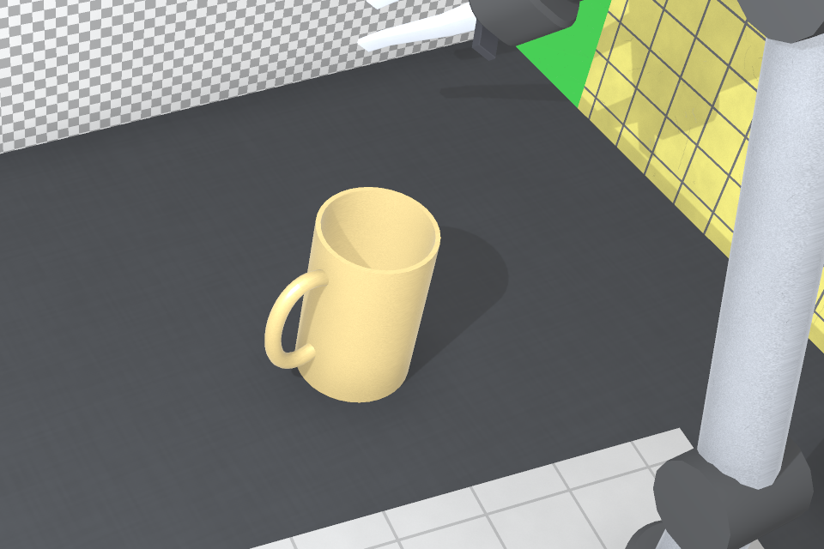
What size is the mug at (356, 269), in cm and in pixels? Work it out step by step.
Real size: about 13.4 cm
Endpoints: (325, 394), (377, 188)
Size in pixels = sqrt((377 - 325)^2 + (394 - 188)^2) = 212 px
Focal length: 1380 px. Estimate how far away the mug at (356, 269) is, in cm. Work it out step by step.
Distance from the camera = focal length * real size / size in pixels = 1380 * 13.4 / 212 = 87.2 cm
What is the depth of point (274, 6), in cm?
102.1
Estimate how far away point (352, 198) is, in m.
0.84
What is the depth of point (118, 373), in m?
0.85
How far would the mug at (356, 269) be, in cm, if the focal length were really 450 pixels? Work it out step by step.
Distance from the camera = focal length * real size / size in pixels = 450 * 13.4 / 212 = 28.4 cm
